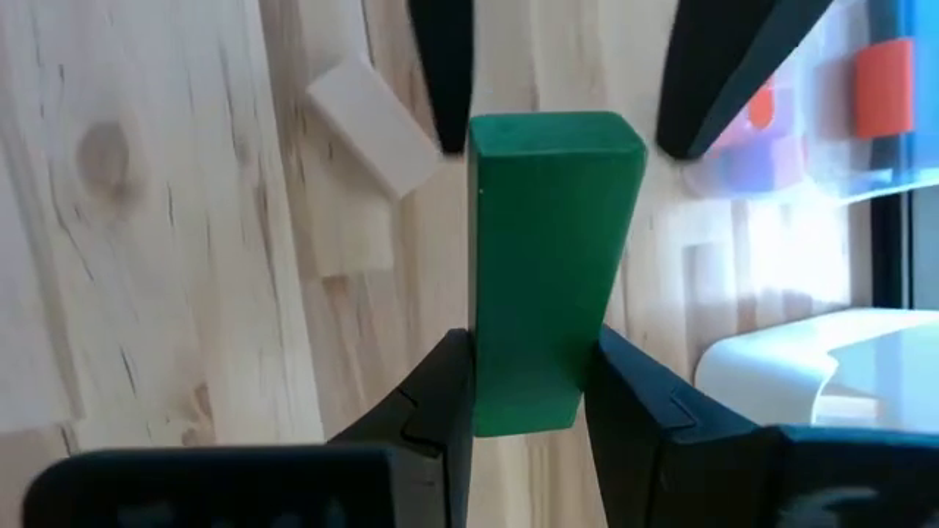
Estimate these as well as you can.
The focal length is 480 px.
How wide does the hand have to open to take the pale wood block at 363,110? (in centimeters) ~3.1 cm
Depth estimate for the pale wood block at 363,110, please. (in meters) ~0.214 m
